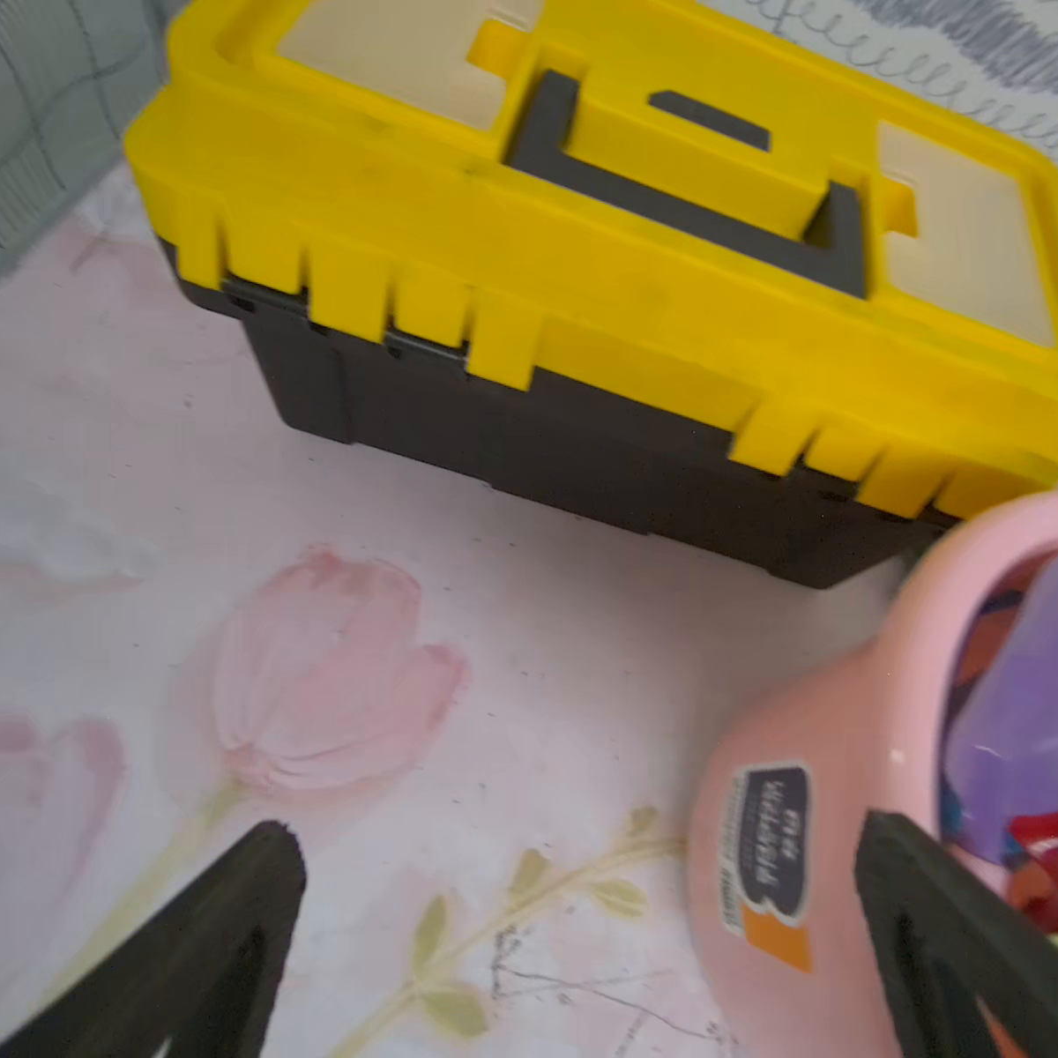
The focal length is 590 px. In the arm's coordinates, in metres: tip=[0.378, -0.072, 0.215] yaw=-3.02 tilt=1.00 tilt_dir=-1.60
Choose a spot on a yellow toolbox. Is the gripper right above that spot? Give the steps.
Yellow toolbox: pixel (599, 255)
Where the gripper would land: (478, 864)
Gap right in the picture ≈ 0.010 m
Gap up in the picture ≈ 0.153 m
Picture right, in the arm's axes = (cos(yaw), sin(yaw)) = (cos(-3.02), sin(-3.02)) = (-0.993, -0.121)
Picture up, in the arm's axes = (-sin(yaw), cos(yaw)) = (0.121, -0.993)
Move = gap right × picture right + gap up × picture up = 0.010 × (-0.993, -0.121) + 0.153 × (0.121, -0.993) = (0.009, -0.153) m
Target = tip + move = (0.378, -0.072) + (0.009, -0.153) = (0.387, -0.225) m
Length of the move = √(0.009² + (-0.153)²) = 0.153 m
Lined up (within 0.02 m)? 0.153 ≥ 0.02, so no
